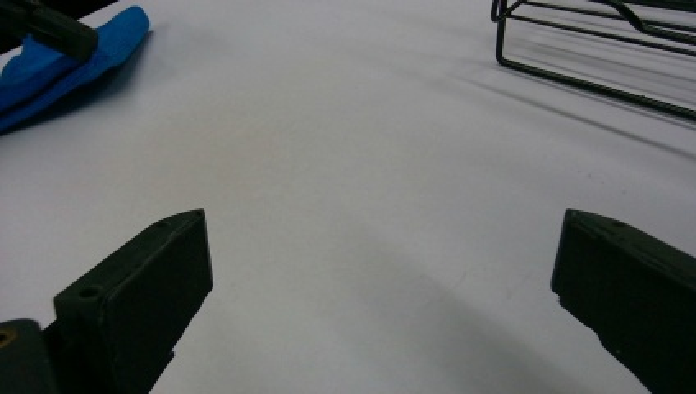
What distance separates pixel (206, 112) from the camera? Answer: Roughly 27.5cm.
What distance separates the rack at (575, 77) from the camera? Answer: Roughly 21.2cm.
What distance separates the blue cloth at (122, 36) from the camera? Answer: Roughly 38.4cm.
